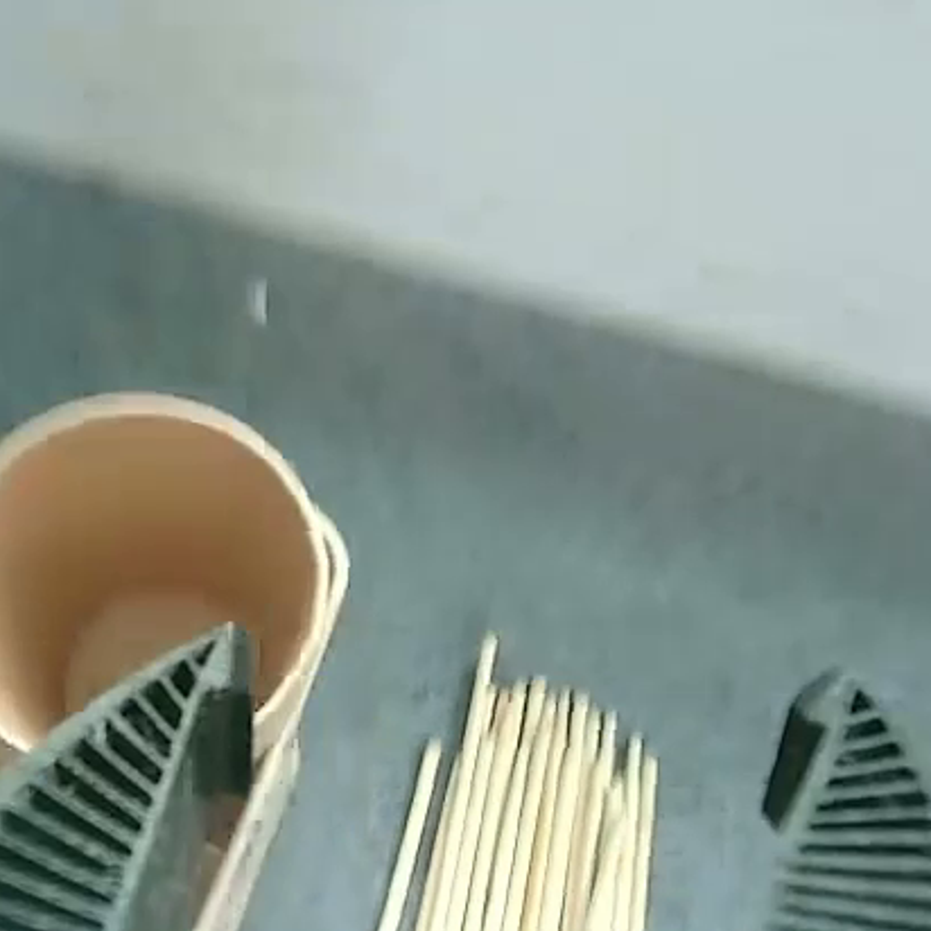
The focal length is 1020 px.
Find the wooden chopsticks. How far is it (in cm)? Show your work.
Location: (538, 844)
Edge pixels: (408, 816), (651, 841)
Size in the image = √((651 − 408)² + (841 − 816)²) = 244 px
Physical size ≈ 8.6 cm
Distance = focal length × physical size / size in the image = 1020 × 8.6 / 244 = 36.0 cm
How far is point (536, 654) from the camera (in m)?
0.391
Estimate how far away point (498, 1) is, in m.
0.359
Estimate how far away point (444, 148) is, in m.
0.423
